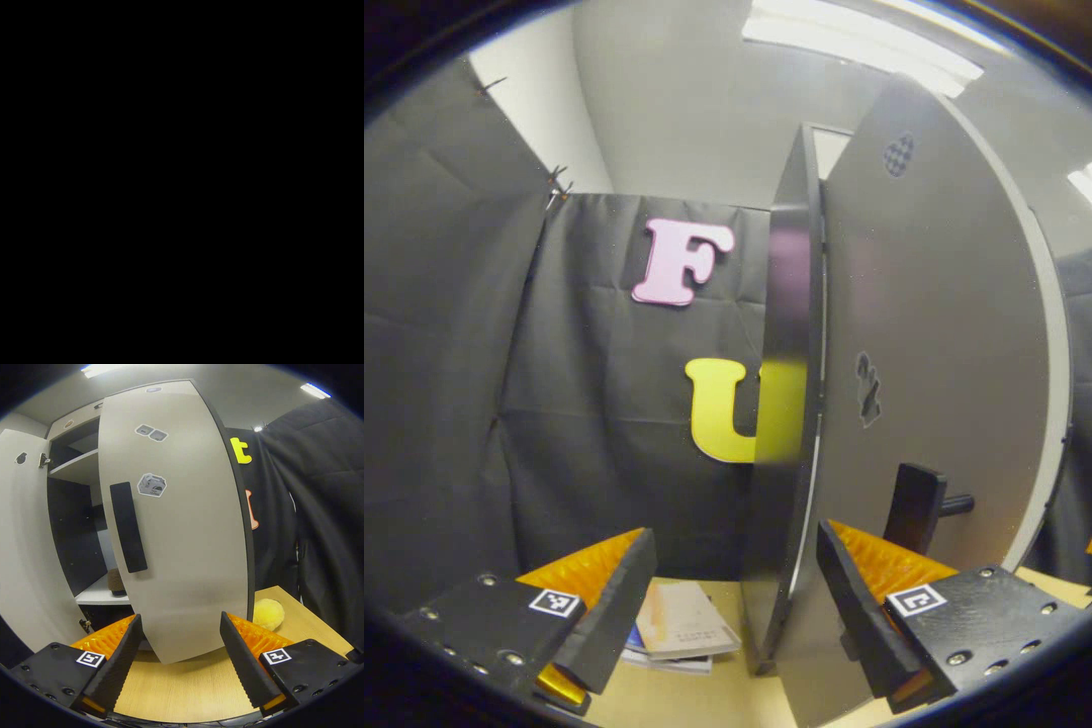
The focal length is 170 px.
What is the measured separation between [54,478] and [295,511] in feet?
4.267

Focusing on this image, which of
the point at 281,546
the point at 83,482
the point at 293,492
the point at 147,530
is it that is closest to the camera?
the point at 147,530

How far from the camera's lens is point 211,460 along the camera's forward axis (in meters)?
0.262

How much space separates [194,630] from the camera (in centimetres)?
31.5

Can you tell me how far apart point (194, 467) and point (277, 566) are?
1046 millimetres

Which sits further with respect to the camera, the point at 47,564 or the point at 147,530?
the point at 47,564

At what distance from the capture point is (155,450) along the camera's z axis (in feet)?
0.767

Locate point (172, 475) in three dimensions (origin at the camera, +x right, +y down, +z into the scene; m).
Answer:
(-0.016, -0.134, 0.249)

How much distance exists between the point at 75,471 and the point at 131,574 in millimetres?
449

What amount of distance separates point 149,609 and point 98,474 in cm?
56.7

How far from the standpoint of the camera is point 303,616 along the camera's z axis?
0.489 m

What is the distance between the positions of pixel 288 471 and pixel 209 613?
3.729 ft

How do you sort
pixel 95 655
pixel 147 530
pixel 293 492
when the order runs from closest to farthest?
pixel 95 655 < pixel 147 530 < pixel 293 492

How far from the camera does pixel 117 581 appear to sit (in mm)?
391

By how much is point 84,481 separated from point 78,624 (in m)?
0.593

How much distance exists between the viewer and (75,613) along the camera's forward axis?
14.52 inches

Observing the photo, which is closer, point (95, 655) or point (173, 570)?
point (95, 655)

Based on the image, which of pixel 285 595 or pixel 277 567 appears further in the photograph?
pixel 277 567

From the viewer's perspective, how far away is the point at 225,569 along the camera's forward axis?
30.7cm

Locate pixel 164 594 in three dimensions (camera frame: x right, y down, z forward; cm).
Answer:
(-3.2, 10.0, 28.1)

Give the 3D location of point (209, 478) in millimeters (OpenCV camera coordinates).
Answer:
(49, -139, 267)

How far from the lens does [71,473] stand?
1.282 feet

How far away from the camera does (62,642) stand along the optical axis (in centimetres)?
26.5
